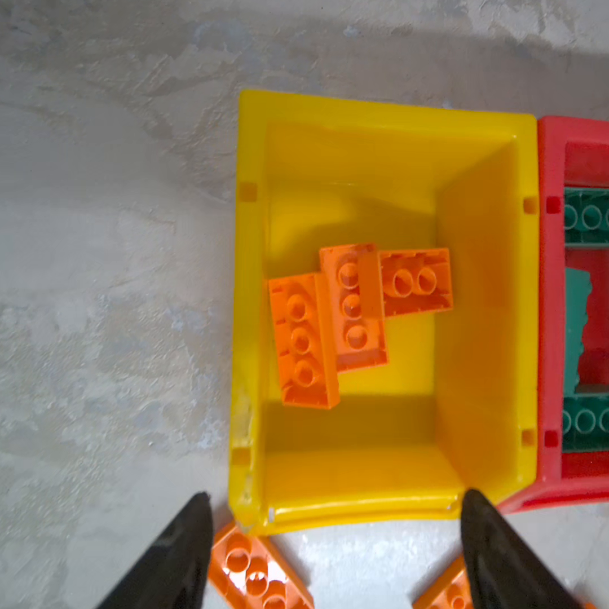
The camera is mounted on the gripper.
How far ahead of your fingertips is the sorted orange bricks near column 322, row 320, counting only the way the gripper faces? 9.3 cm.
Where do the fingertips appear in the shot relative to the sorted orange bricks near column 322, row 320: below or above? Below.
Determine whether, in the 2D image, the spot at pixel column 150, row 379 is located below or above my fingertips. Above.
